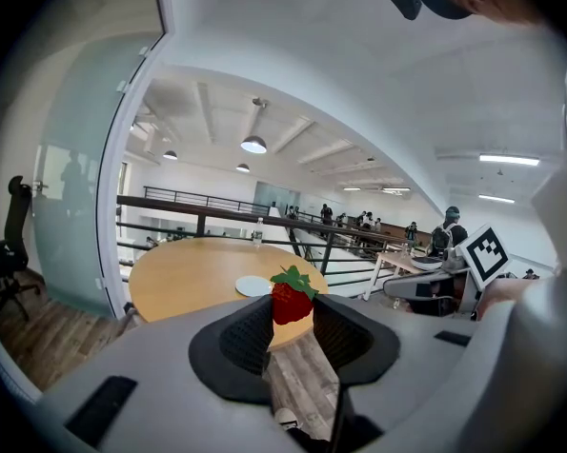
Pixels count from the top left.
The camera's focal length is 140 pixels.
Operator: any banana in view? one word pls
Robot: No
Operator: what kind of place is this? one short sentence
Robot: It's an indoor upper level with white walls, a wood-look floor and a dark railing.
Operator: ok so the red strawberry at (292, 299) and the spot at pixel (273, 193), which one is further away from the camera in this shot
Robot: Probably the spot at pixel (273, 193).
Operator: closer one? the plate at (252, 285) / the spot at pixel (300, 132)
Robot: The plate at (252, 285) is in front.
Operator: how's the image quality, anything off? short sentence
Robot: The view has strong fisheye distortion with dark corners, and the far background is soft.
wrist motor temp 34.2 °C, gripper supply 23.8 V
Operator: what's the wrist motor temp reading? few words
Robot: 34.2 °C
